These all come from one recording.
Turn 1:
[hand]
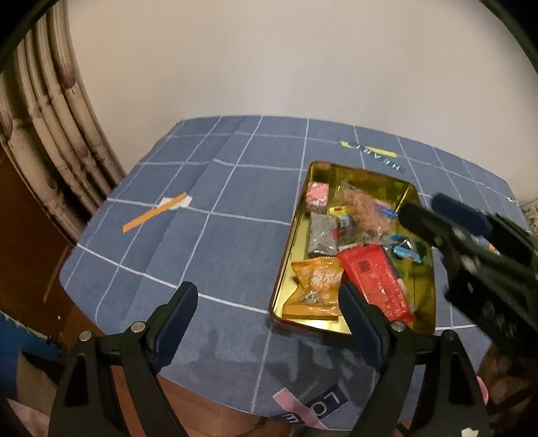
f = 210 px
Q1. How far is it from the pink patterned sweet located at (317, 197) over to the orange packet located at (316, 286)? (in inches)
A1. 5.2 in

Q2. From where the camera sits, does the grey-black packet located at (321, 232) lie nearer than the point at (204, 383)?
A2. no

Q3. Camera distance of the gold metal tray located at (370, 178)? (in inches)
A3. 11.2 in

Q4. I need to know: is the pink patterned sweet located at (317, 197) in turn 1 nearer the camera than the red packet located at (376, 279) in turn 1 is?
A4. no

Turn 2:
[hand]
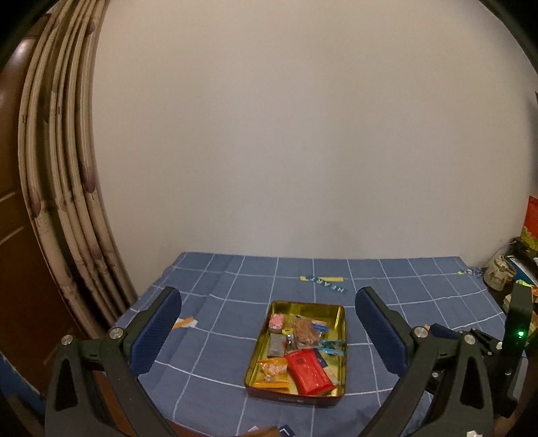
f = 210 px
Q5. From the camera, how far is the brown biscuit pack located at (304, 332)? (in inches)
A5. 15.5 in

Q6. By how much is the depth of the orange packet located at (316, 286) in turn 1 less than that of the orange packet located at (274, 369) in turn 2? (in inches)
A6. 4.6 in

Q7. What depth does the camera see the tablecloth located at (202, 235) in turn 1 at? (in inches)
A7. 11.2 in

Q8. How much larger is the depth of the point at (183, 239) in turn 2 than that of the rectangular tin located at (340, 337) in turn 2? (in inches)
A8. 15.3 in

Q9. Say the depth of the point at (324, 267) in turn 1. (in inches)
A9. 8.6 in

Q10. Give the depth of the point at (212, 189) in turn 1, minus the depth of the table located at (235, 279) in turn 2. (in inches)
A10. -11.8 in

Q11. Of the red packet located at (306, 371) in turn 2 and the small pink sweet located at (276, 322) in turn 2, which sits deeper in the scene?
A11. the small pink sweet

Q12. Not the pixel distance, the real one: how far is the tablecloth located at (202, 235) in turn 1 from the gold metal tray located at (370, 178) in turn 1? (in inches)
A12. 10.4 in

